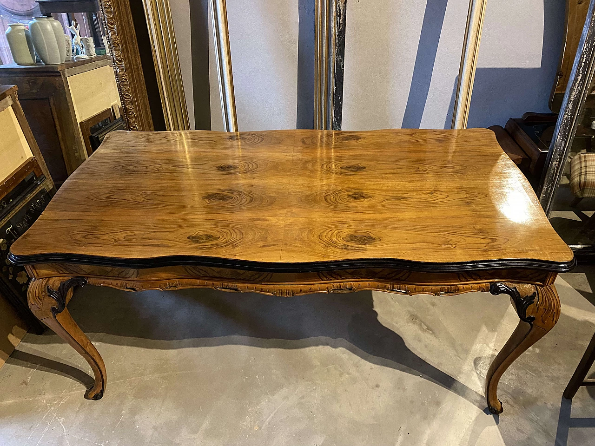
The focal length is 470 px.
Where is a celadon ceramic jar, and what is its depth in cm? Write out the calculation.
Position in the image: (47, 41)
Edges: (36, 17), (57, 63)
Size in pixels = √((57 - 36)² + (63 - 17)²) = 51 px
True size ≈ 26.3 cm
Distance = focal length · true size / size in pixels = 470 · 26.3 / 51 = 242.4 cm
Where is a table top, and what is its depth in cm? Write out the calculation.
Position in the image: (297, 204)
Edges: (52, 204), (539, 204)
Size in pixels = 539 - 52 = 487 px
True size ≈ 182.6 cm
Distance = focal length · true size / size in pixels = 470 · 182.6 / 487 = 176.2 cm
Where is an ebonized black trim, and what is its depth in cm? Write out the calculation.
Position in the image: (299, 265)
Edges: (8, 256), (574, 265)
Size in pixels = √((574 - 8)² + (265 - 256)²) = 566 px
True size ≈ 181.4 cm
Distance = focal length · true size / size in pixels = 470 · 181.4 / 566 = 150.6 cm
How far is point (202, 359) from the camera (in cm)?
220.5
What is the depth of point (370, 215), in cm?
169.7
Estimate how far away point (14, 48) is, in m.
2.424
